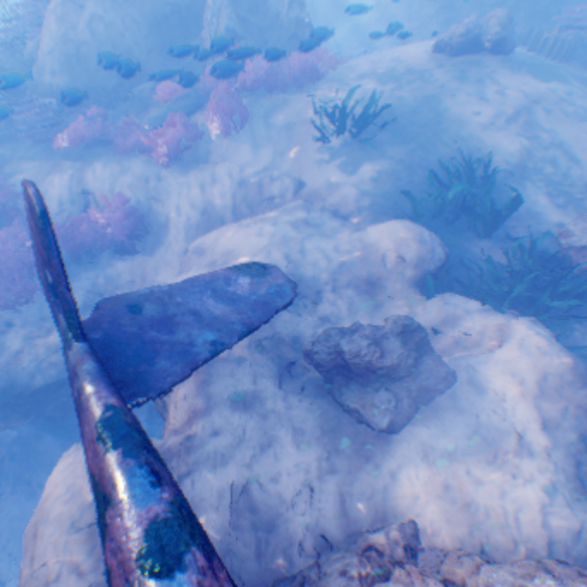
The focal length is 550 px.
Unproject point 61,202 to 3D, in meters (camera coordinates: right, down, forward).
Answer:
(-5.75, -2.25, 13.07)

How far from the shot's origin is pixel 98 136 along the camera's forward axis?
45.1 feet

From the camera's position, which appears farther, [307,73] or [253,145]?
[307,73]

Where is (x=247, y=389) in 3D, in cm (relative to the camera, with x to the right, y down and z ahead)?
(-61, 121, 686)

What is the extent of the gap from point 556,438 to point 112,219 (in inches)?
381

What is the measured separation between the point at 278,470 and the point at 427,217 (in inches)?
255

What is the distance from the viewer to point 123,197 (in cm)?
1260

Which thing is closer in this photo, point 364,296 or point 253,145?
point 364,296

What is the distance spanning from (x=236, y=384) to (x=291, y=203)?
17.6 feet

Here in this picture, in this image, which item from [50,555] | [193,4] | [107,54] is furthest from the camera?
[193,4]

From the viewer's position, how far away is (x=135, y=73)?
11415 millimetres

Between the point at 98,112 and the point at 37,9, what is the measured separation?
243 inches

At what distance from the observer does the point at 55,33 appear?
50.6 feet

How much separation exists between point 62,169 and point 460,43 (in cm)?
1052

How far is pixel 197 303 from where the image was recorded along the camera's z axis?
246 inches

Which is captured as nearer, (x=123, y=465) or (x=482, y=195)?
(x=123, y=465)

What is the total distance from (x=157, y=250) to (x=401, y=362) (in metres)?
7.48

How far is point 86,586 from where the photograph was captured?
490cm

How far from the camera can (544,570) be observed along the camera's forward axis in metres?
4.15

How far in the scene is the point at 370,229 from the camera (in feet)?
34.0

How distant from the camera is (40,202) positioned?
206 inches

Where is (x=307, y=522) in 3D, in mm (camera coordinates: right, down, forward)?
(117, 2347, 5623)

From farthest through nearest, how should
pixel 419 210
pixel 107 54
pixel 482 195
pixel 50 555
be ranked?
pixel 107 54 > pixel 419 210 > pixel 482 195 > pixel 50 555
